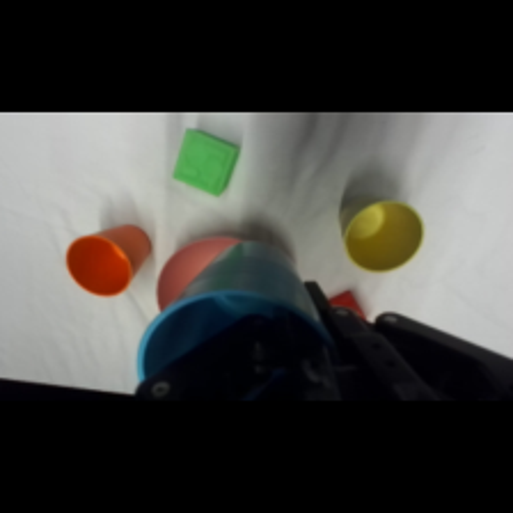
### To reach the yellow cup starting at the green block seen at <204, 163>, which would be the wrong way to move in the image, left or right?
left

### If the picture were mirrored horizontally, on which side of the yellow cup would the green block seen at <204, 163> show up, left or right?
right

